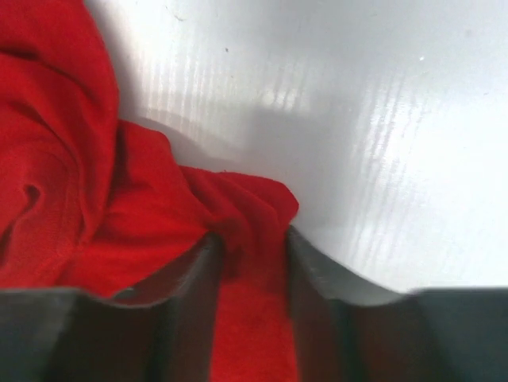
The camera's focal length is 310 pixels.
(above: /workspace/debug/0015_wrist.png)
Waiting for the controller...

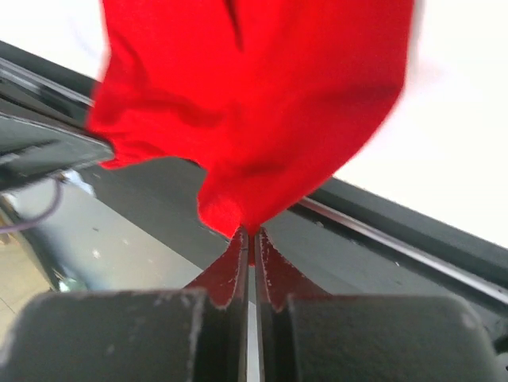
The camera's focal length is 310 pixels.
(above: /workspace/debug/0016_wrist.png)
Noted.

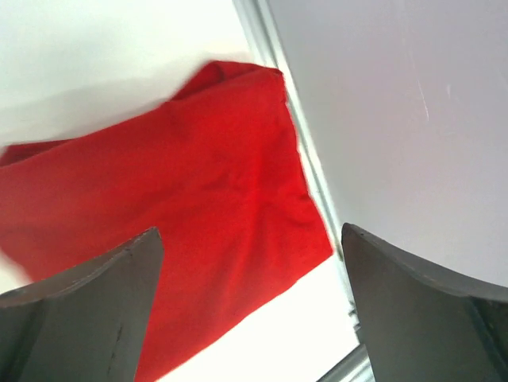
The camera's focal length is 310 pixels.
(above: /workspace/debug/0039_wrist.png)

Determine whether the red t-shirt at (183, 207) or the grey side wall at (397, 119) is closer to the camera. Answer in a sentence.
Of the red t-shirt at (183, 207) and the grey side wall at (397, 119), the lower depth value goes to the grey side wall.
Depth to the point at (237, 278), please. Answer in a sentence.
In camera coordinates, the point at (237, 278) has a depth of 0.326 meters.
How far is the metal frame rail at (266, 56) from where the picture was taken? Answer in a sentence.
The metal frame rail at (266, 56) lies at roughly 0.310 meters from the camera.
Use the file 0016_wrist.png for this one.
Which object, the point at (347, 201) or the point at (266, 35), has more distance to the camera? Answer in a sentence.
Of the two, the point at (347, 201) and the point at (266, 35), the farther is the point at (347, 201).
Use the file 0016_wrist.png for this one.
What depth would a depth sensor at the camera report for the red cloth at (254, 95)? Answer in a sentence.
The distance between the lens and the red cloth at (254, 95) is 0.186 meters.
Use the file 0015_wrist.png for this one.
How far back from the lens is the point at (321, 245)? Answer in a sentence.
The photo places the point at (321, 245) at a depth of 0.157 meters.
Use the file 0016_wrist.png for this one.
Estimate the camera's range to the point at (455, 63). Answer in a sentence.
The point at (455, 63) appears at a camera distance of 0.134 meters.
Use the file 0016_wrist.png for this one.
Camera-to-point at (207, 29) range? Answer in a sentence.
The point at (207, 29) is at a depth of 0.178 meters.
